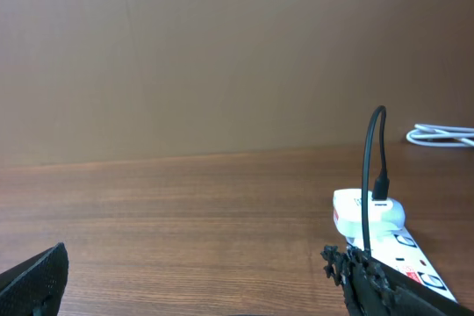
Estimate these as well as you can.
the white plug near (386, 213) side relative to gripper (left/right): right
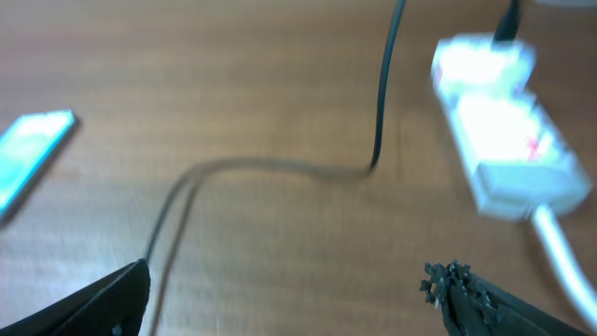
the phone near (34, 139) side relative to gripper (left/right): left
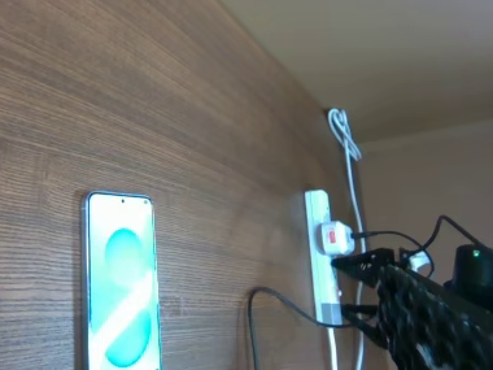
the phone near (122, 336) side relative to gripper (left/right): left
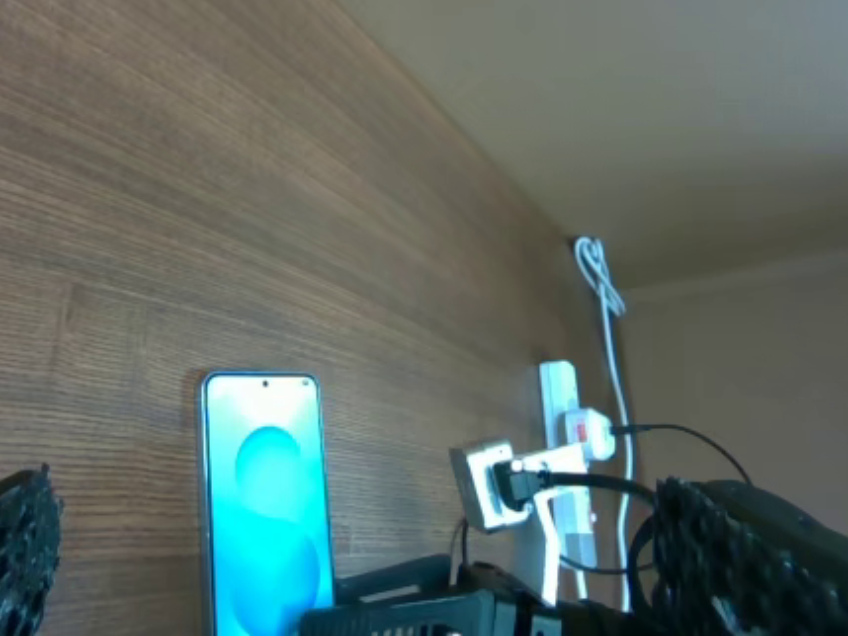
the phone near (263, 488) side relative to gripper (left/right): left
